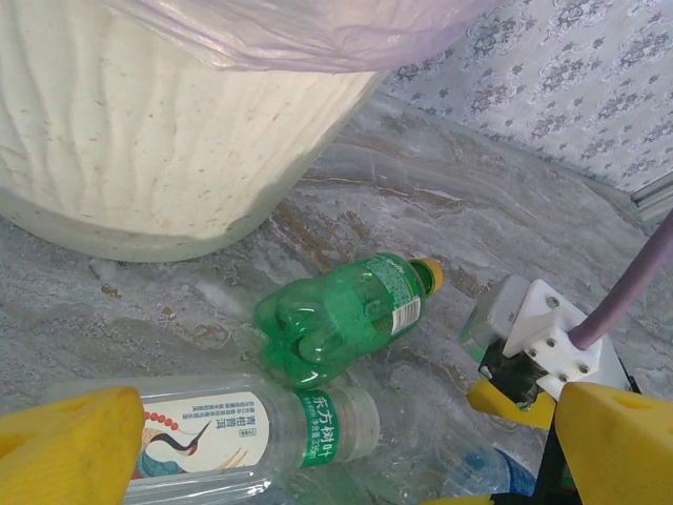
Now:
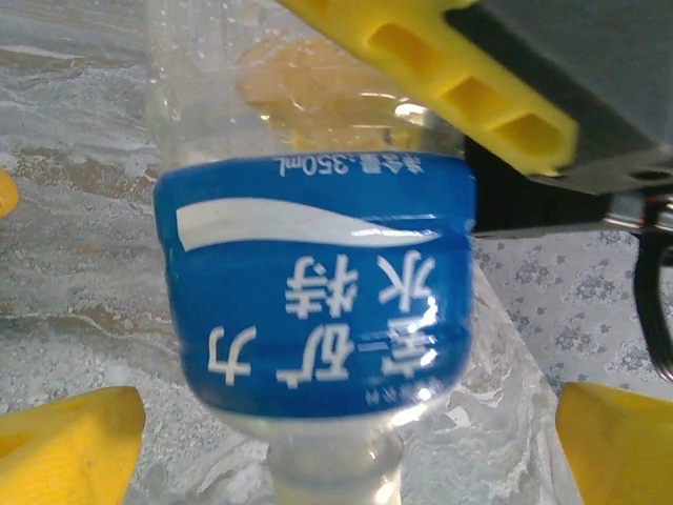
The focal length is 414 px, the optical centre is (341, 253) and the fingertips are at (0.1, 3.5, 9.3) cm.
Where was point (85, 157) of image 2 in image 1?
[458, 266]
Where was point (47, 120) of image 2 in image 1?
[444, 238]
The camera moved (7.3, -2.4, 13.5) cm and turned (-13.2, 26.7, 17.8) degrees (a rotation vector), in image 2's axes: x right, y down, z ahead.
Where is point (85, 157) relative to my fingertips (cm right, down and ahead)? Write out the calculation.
In image 1: (458, 266)
Lens distortion: small
With the camera's turn undone = (458, 266) rotated by (13.2, -26.7, -17.8) degrees = (247, 163)
Parallax in x = 247 - 85 = 162 px
Pixels from centre = 247 - 341 = -94 px
Depth = (focal length × move right - pixels from centre × move ahead) / parallax = (414 × 7.3 - (-94) × 13.5) / 162 = (3022.2 - (-1269)) / 162 = 4291.2 / 162 = 26.5 cm
Right of the camera ≈ -16.6 cm
Down from the camera ≈ -6.2 cm
Offset = (right, down, depth) - fingertips = (-16.6, -6.2, 26.5) - (0.1, 3.5, 9.3) = (-16.7, -9.7, 17.2) cm
Between the fingers? no
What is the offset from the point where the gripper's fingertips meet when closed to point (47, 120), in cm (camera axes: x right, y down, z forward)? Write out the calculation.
In image 1: (444, 238)
Lens distortion: small
With the camera's turn undone = (444, 238) rotated by (13.2, -26.7, -17.8) degrees = (224, 138)
Parallax in x = 224 - 47 = 177 px
Pixels from centre = 224 - 341 = -117 px
Depth = (focal length × move right - pixels from centre × move ahead) / parallax = (414 × 7.3 - (-117) × 13.5) / 177 = (3022.2 - (-1579.5)) / 177 = 4601.7 / 177 = 26.0 cm
Right of the camera ≈ -18.7 cm
Down from the camera ≈ -8.5 cm
Offset = (right, down, depth) - fingertips = (-18.7, -8.5, 26.0) - (0.1, 3.5, 9.3) = (-18.8, -12.0, 16.7) cm
Between the fingers? no
